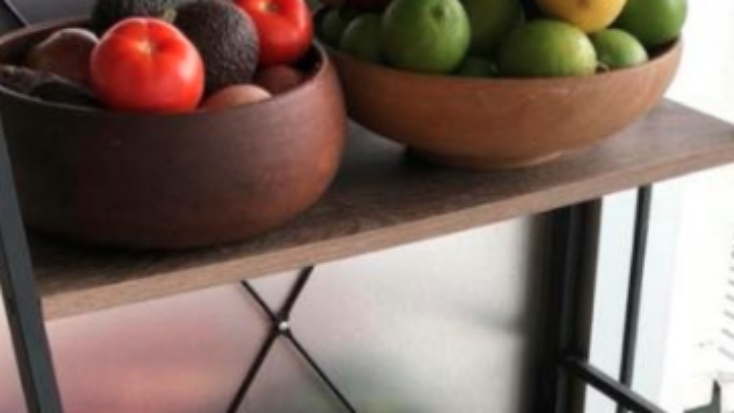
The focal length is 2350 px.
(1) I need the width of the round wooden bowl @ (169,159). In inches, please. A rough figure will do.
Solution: Roughly 8 inches.
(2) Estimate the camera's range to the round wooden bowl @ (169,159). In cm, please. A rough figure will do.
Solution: Roughly 147 centimetres.
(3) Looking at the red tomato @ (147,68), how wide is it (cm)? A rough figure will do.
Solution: Roughly 7 centimetres.
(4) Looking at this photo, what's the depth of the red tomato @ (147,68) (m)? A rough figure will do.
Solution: Roughly 1.46 metres.
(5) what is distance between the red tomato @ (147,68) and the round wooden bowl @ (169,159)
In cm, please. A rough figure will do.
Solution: Roughly 6 centimetres.
